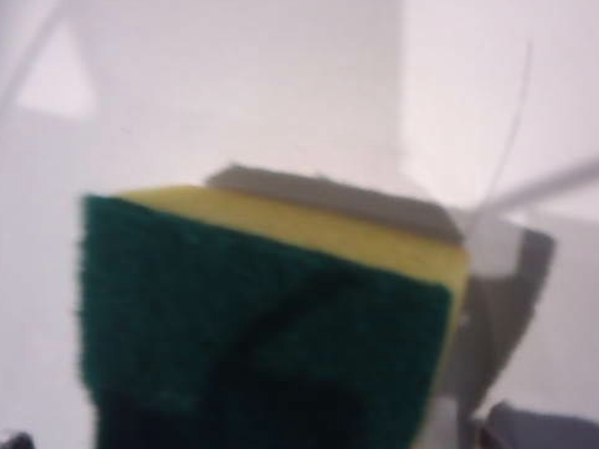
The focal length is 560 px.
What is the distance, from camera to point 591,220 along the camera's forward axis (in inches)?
3.77

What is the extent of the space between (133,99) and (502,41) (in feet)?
0.27

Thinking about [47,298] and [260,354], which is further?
[47,298]

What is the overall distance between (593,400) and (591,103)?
0.167ft

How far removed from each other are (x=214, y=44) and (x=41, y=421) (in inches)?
4.31

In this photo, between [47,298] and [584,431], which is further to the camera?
[47,298]

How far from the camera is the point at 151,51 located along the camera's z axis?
0.429 ft

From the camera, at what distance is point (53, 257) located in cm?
14.8

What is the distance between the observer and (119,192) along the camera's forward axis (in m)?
0.14

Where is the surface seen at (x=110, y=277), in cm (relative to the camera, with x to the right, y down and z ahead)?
(-3.3, 0.9, 9.9)

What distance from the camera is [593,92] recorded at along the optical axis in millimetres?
94

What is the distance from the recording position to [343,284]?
0.265ft

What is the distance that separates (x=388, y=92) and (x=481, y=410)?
63 mm

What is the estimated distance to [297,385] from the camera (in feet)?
0.28

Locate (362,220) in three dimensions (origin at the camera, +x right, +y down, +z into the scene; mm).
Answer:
(13, -1, 112)

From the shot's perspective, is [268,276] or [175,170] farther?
[175,170]

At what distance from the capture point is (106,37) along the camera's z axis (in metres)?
0.14

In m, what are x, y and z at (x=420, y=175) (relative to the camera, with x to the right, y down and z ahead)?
(0.023, -0.009, 0.107)

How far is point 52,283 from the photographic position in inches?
5.84

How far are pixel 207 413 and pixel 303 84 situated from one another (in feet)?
0.22
